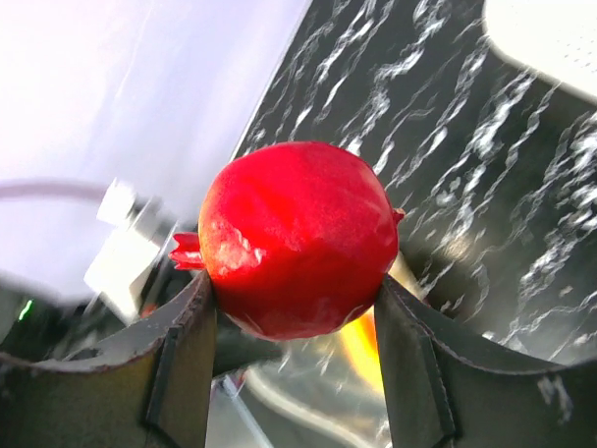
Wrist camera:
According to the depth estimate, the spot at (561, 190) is 15.6 inches from the camera.
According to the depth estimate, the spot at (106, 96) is 24.2 inches from the camera.
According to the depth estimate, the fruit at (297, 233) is 4.5 inches from the camera.
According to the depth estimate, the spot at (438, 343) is 3.1 inches from the camera.
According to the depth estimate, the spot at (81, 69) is 22.6 inches from the camera.
